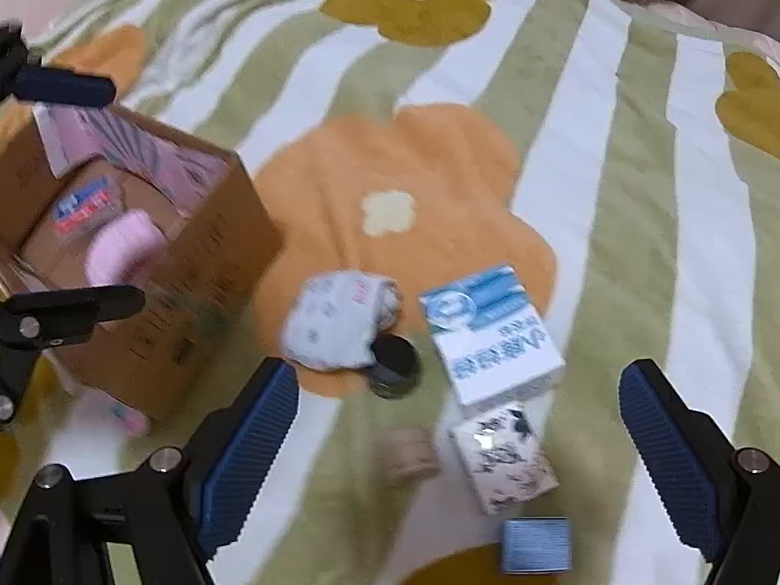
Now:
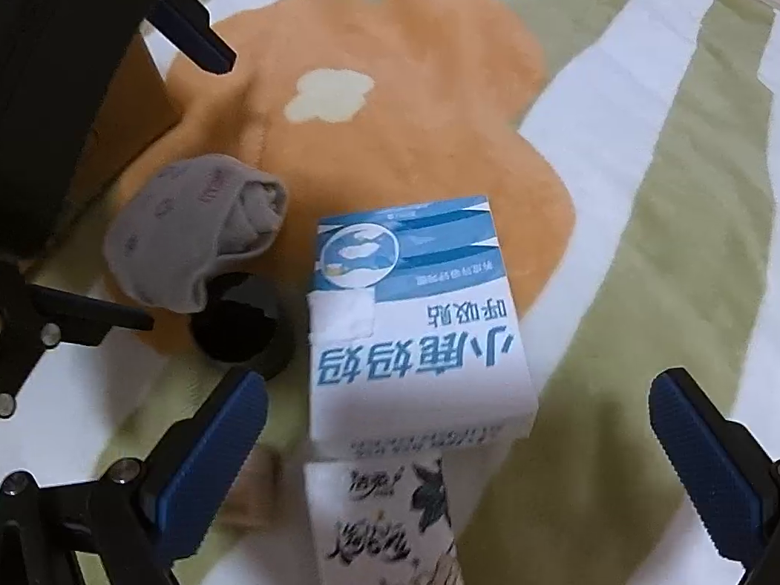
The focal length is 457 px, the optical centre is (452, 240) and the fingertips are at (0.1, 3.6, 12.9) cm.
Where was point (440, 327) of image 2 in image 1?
[507, 336]
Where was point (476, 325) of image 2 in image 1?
[525, 331]
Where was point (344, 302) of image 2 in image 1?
[455, 336]
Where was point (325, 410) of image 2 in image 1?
[463, 392]
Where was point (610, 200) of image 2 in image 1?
[575, 245]
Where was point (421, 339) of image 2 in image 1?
[500, 344]
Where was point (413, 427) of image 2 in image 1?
[506, 388]
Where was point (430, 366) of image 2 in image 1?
[509, 355]
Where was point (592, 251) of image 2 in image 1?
[571, 278]
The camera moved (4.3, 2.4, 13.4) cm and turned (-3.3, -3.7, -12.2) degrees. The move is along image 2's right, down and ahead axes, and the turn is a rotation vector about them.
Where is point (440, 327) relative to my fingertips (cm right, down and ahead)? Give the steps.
In image 1: (507, 336)
Lens distortion: small
With the camera's turn undone = (507, 336) rotated by (3.3, 3.7, 12.2) degrees = (517, 322)
Shift in x = 517 - 440 = 77 px
Pixels from centre = 517 - 452 = 65 px
Depth = (focal length · move right - pixels from centre · move ahead) / shift = (457 · 4.3 - 65 · 13.4) / 77 = (1965.1 - 871) / 77 = 1094.1 / 77 = 14.2 cm
Right of the camera = (x - centre x) · depth / focal length = (440 - 452) · 14.2 / 457 = -0.4 cm
Down from the camera = (y - centre y) · depth / focal length = (327 - 240) · 14.2 / 457 = 2.7 cm
Offset = (right, down, depth) - fingertips = (-0.4, 2.7, 14.2) - (0.1, 3.6, 12.9) = (-0.5, -0.9, 1.3) cm
Between the fingers? no
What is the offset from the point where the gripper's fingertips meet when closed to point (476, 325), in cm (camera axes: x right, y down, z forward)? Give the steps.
In image 1: (525, 331)
Lens distortion: too large to triangulate
Depth by eye ≈ 13.5 cm
Right of the camera = (x - centre x) · depth / focal length = (476 - 452) · 13.5 / 457 = 0.7 cm
Down from the camera = (y - centre y) · depth / focal length = (325 - 240) · 13.5 / 457 = 2.5 cm
Offset = (right, down, depth) - fingertips = (0.7, 2.5, 13.5) - (0.1, 3.6, 12.9) = (0.6, -1.1, 0.6) cm
Between the fingers? maybe
